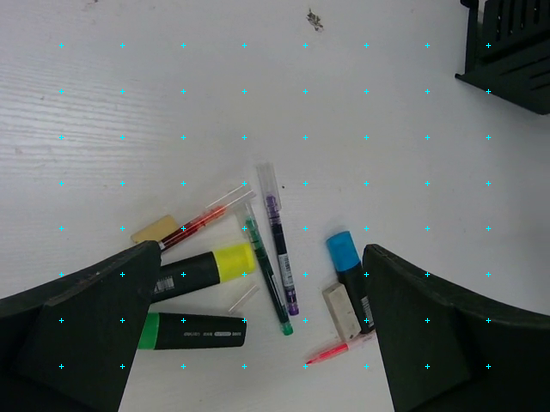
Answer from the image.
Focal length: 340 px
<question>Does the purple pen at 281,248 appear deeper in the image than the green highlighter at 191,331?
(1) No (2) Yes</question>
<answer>(2) Yes</answer>
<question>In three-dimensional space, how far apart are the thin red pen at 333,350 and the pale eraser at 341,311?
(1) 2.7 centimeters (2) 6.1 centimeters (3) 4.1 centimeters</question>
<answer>(3) 4.1 centimeters</answer>
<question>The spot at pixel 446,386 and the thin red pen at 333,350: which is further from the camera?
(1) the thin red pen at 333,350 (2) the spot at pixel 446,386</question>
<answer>(1) the thin red pen at 333,350</answer>
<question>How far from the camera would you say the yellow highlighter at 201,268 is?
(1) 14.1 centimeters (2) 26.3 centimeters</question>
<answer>(2) 26.3 centimeters</answer>
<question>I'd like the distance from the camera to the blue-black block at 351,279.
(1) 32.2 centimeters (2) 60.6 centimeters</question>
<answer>(1) 32.2 centimeters</answer>
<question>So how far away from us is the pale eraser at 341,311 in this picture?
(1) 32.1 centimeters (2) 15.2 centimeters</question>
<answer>(1) 32.1 centimeters</answer>
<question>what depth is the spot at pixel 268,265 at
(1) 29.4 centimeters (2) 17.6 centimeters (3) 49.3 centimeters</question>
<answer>(1) 29.4 centimeters</answer>
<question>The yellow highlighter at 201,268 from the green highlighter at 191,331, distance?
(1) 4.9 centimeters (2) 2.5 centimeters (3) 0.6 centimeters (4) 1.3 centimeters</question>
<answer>(1) 4.9 centimeters</answer>
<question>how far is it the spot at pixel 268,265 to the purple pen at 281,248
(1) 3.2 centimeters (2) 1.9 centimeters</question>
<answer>(2) 1.9 centimeters</answer>
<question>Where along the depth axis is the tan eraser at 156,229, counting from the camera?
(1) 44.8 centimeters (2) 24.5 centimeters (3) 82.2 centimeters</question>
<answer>(2) 24.5 centimeters</answer>
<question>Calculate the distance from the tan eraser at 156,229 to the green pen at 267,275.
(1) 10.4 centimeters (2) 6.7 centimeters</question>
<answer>(1) 10.4 centimeters</answer>
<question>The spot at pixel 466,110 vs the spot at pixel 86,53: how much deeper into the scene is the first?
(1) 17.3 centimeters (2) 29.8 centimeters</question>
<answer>(1) 17.3 centimeters</answer>
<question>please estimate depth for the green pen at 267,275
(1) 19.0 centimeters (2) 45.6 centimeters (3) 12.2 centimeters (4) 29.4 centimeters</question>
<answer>(4) 29.4 centimeters</answer>
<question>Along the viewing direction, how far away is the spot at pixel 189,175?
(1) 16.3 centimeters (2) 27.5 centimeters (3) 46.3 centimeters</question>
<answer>(2) 27.5 centimeters</answer>
